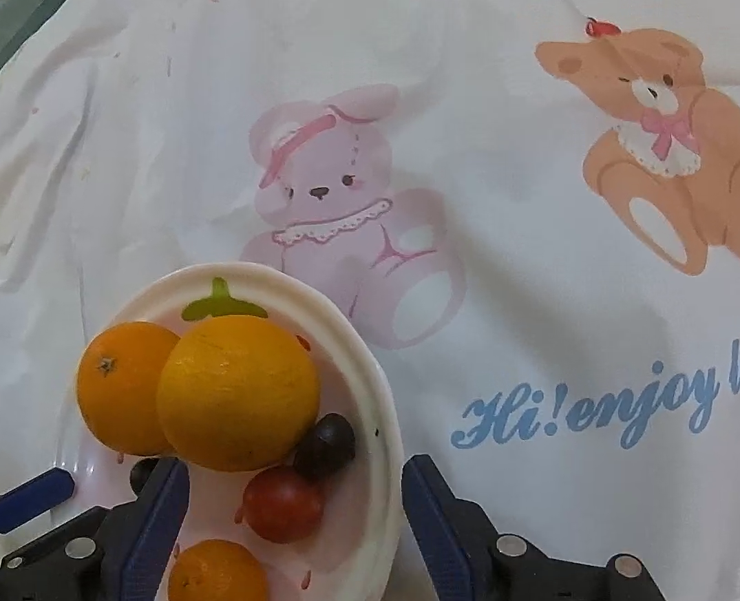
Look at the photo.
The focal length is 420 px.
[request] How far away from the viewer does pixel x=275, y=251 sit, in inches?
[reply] It's about 7.6in away.
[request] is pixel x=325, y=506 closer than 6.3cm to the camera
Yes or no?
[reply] No
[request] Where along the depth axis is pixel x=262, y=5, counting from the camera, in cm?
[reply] It's 27.2cm away.
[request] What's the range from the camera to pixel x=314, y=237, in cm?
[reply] It's roughly 18.8cm from the lens.
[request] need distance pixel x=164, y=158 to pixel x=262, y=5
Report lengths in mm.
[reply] Around 157mm.
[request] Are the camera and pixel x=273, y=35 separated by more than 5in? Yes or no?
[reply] Yes
